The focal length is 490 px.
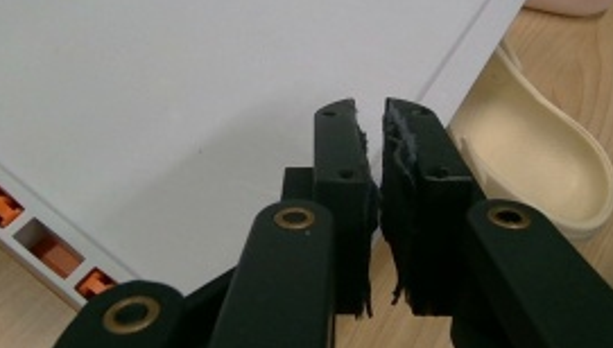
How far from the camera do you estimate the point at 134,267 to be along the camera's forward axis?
0.09 meters

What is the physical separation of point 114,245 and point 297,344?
0.184ft

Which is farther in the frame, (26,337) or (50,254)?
(26,337)

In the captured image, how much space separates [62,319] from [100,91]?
17.5cm

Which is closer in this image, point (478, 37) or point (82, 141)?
point (82, 141)

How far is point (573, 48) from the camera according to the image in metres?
0.40

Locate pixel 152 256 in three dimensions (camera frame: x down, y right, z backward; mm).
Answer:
(15, -28, -92)

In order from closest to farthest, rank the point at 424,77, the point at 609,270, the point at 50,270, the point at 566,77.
the point at 50,270 → the point at 424,77 → the point at 609,270 → the point at 566,77

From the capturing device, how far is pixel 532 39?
1.294 feet

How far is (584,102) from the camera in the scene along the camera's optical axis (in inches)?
14.88

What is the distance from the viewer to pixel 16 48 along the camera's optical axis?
107 millimetres

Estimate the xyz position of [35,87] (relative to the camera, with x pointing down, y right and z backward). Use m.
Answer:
(-0.019, -0.058, -0.105)

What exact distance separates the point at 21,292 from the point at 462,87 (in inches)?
8.91

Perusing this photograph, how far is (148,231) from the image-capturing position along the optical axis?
0.321ft

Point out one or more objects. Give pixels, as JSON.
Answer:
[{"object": "white panel", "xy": [125, 35]}]

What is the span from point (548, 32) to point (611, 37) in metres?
0.07

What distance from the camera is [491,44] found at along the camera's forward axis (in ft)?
0.45

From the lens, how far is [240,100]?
11.2 centimetres
